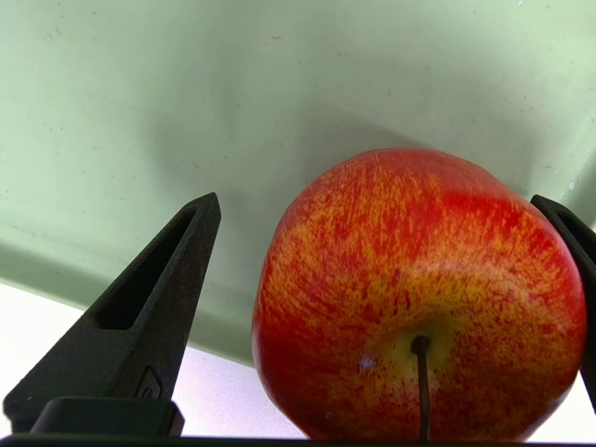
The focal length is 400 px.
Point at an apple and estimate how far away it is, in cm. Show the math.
Pixel: (416, 298)
Edge pixels: (257, 292), (584, 297)
Size in pixels = sqrt((584 - 257)^2 + (297 - 292)^2) = 327 px
Actual size: about 6.5 cm
Depth = focal length * actual size / size in pixels = 400 * 6.5 / 327 = 8.0 cm
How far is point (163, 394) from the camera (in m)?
0.08
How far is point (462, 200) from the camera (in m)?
0.07
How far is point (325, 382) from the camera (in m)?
0.08
